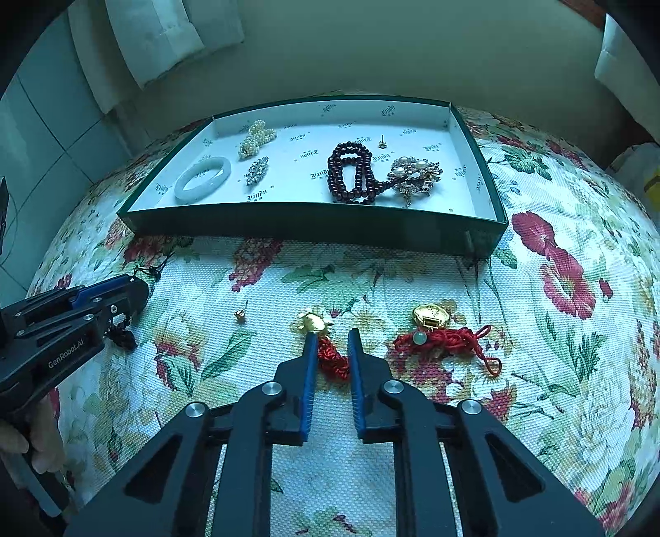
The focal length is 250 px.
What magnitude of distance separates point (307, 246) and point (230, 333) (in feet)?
0.248

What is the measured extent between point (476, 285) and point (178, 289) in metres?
0.205

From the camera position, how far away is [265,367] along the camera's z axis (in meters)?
0.127

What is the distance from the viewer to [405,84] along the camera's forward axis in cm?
39.1

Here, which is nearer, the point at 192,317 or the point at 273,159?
the point at 192,317

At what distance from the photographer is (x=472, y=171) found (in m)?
0.175

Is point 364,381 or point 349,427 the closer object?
point 364,381

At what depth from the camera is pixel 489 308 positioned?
0.129m

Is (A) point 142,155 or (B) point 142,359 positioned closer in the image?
(B) point 142,359

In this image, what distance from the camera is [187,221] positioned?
0.174 meters

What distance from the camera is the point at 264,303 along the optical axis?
149mm

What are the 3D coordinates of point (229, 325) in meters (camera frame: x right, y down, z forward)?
(-0.063, 0.030, 0.143)

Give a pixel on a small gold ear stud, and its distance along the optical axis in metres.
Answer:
(240, 314), 0.140 metres

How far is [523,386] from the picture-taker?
100 millimetres

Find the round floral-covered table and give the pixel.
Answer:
(556, 330)

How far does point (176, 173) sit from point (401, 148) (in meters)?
0.266

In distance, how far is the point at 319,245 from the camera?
16.8cm

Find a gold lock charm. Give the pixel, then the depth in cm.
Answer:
[431, 316], 12.4 cm

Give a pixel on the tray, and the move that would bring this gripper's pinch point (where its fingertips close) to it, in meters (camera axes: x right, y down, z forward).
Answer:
(313, 226), offset (-0.013, -0.068, 0.025)

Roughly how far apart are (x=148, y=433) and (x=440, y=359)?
0.182 m

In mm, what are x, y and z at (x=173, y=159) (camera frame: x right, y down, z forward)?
(-198, -145, 244)
